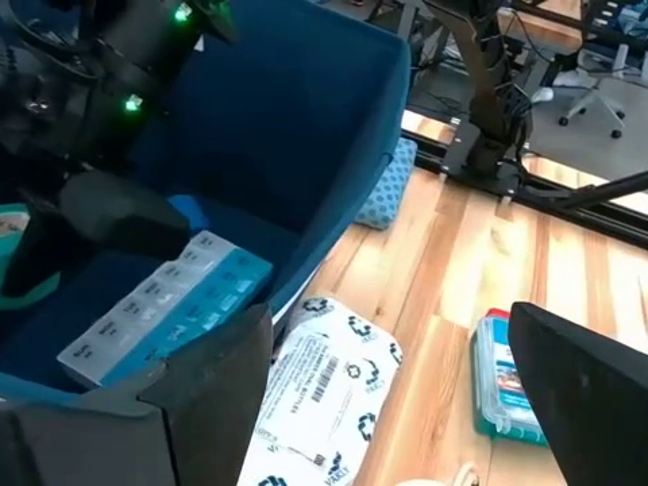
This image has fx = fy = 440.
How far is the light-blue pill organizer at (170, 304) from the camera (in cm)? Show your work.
Physical size ≈ 18.5 cm
Edge pixels: (89, 382), (244, 250)
Size in the image = √((244 − 89)² + (382 − 250)²) = 204 px
Depth = focal length × physical size ÷ size in the image = 440 × 18.5 ÷ 204 = 39.9 cm
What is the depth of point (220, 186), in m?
0.543
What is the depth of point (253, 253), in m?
0.511
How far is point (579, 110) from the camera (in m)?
3.334
